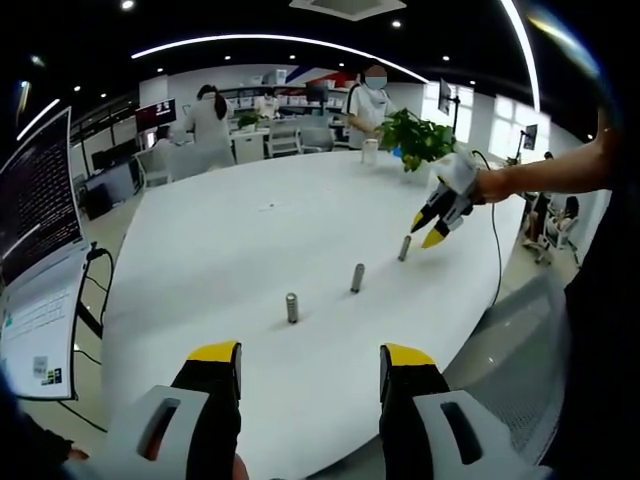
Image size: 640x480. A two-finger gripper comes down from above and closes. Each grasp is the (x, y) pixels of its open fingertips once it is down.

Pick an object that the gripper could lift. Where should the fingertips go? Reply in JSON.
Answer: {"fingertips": [[344, 271], [372, 289]]}

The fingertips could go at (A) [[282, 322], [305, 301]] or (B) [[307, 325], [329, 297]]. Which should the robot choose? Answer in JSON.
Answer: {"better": "A", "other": "misses"}

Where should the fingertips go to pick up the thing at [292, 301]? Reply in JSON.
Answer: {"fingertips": [[280, 307], [306, 313]]}

